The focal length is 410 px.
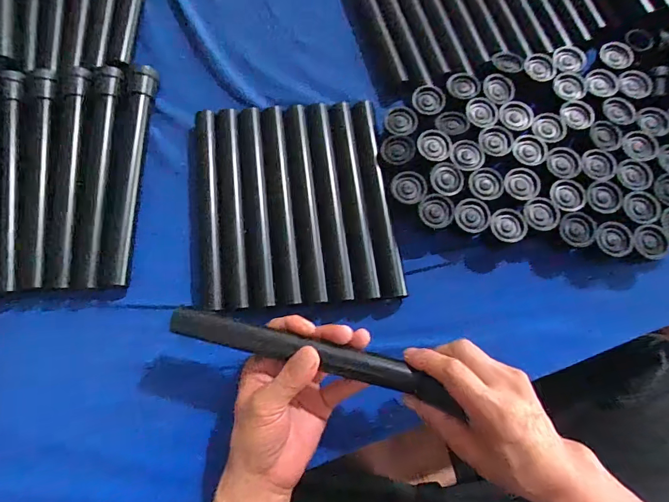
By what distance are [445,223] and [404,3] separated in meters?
0.286

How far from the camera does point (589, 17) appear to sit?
0.485 meters

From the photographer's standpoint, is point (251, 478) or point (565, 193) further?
point (565, 193)

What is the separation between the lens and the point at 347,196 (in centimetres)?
42.9

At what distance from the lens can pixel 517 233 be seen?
15.92 inches

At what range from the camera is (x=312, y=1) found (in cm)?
51.3

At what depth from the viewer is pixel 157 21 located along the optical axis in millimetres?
498

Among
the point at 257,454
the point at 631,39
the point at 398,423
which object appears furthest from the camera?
the point at 631,39

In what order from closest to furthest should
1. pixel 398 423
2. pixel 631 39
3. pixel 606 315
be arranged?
pixel 398 423, pixel 606 315, pixel 631 39

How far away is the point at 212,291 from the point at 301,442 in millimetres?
161

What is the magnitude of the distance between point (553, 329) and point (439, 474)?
0.228 meters

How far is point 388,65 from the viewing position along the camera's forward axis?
1.544 feet

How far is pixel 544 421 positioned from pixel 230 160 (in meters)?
0.374

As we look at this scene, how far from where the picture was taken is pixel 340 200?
428 millimetres

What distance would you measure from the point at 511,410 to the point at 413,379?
7.4cm

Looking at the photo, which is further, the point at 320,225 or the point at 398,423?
the point at 320,225

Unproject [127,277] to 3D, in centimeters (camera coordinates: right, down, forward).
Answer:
(-20.5, 2.6, 40.9)

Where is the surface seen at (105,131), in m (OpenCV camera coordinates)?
(-0.246, -0.129, 0.443)

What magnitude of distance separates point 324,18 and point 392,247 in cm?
30.5

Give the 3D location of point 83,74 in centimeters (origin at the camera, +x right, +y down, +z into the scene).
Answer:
(-27.9, -19.6, 45.9)

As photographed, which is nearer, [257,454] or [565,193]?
[257,454]

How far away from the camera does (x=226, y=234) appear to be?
417 millimetres

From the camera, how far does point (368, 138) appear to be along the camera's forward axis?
44.3 centimetres
